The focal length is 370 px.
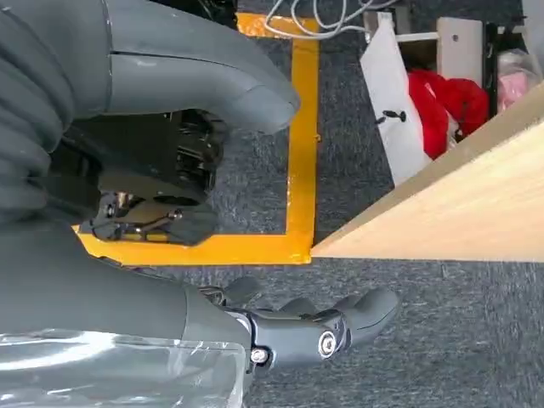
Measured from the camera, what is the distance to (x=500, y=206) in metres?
0.286

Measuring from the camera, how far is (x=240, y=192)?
31.14 inches

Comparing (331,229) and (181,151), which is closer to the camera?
(181,151)

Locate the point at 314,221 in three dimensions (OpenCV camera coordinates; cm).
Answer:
(9.1, 3.8, 78.6)

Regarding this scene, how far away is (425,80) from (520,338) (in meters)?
0.599

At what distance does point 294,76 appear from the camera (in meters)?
0.849

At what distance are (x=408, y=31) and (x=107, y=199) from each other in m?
0.802

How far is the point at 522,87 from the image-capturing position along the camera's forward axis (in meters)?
0.741

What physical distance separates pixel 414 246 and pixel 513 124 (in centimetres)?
44.9

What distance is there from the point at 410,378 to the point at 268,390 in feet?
0.962

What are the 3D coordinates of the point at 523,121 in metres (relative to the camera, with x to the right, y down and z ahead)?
(0.110, -0.036, 0.152)

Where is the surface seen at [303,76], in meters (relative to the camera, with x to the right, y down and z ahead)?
(0.075, -0.296, 0.850)

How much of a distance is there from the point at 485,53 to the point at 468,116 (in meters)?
0.172

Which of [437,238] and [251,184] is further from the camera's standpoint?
[251,184]

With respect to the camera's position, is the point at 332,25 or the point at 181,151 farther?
the point at 332,25

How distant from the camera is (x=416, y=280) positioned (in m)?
0.772

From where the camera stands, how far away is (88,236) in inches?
30.19

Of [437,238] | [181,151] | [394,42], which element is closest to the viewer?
[181,151]

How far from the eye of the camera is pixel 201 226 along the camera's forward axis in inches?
29.69

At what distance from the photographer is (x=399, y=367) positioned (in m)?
0.733

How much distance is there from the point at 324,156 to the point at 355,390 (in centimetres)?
49.1

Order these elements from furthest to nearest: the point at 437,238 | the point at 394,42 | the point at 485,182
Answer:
the point at 394,42 > the point at 437,238 > the point at 485,182

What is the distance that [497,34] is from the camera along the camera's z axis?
769 mm
